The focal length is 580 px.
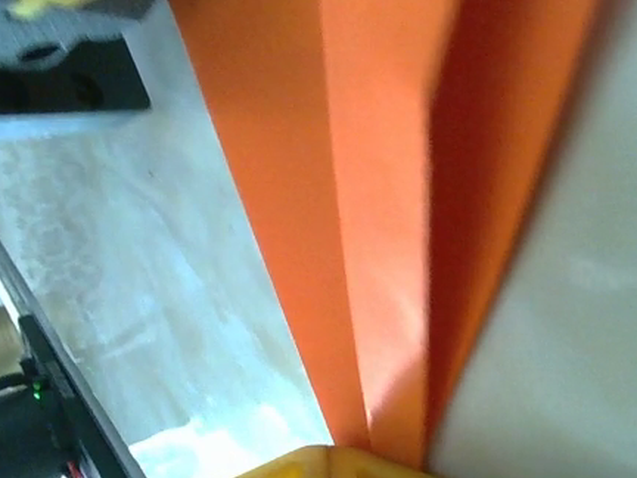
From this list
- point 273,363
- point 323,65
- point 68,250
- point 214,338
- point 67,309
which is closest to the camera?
point 323,65

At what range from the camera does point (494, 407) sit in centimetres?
6.7

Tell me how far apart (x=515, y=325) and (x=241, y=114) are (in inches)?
2.01

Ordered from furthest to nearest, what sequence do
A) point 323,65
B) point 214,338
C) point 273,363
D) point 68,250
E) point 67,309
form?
point 67,309 > point 68,250 > point 214,338 > point 273,363 > point 323,65

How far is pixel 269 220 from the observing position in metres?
0.091

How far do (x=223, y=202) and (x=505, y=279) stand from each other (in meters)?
0.064

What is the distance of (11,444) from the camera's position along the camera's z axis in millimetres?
321

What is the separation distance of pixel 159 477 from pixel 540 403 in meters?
0.193

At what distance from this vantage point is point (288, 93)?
0.080 meters

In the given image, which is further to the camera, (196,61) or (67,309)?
(67,309)

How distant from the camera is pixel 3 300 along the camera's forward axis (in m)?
0.561

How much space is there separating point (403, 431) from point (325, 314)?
0.066 feet

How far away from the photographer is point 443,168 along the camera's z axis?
6.4 centimetres

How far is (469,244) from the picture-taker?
0.210ft

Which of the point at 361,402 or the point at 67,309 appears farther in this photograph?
the point at 67,309

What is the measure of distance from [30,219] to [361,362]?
286 millimetres

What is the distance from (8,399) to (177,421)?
0.714ft

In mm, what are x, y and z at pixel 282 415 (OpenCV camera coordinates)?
(-7, 35, 114)

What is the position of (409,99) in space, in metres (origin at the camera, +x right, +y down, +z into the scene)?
(0.010, -0.015, 0.064)

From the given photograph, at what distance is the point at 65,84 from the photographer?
91mm

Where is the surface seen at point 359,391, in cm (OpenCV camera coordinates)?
(0.6, 2.3, 8.6)

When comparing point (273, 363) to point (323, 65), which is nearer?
point (323, 65)

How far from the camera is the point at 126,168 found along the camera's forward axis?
15.5 cm
